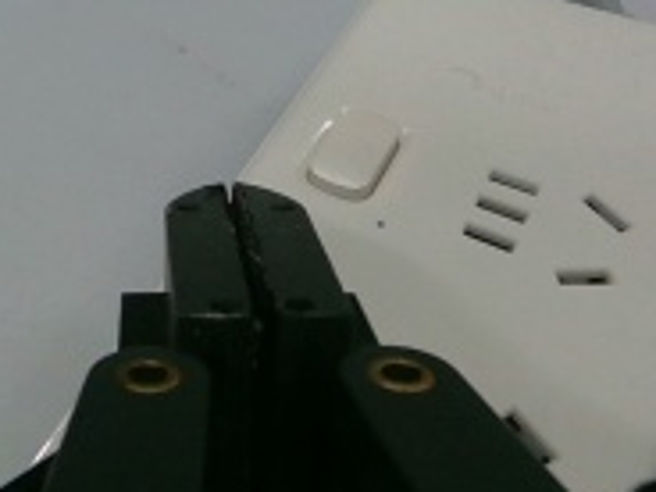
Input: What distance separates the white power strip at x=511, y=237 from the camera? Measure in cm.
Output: 12.9 cm
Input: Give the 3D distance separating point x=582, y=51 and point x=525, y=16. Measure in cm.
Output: 1.3 cm
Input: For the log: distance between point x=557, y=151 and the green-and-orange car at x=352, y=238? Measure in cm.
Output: I don't see any green-and-orange car in this image.
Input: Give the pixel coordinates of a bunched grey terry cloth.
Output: No bunched grey terry cloth in view, so I can't say.
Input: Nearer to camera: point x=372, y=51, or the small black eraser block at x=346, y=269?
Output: This image doesn't seem to have a small black eraser block in it.
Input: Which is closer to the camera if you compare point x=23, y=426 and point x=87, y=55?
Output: point x=23, y=426
